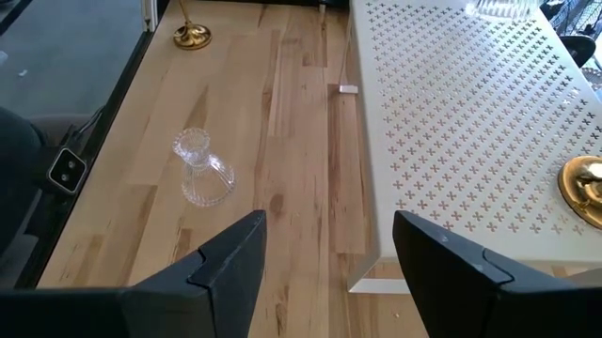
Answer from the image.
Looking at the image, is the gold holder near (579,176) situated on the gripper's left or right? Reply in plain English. From the hand's current position, the gold holder near (579,176) is to the right.
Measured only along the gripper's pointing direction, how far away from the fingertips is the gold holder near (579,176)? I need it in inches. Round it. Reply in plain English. In the gripper's forward direction, the gap from the tips to the gold holder near (579,176) measures 5 in.
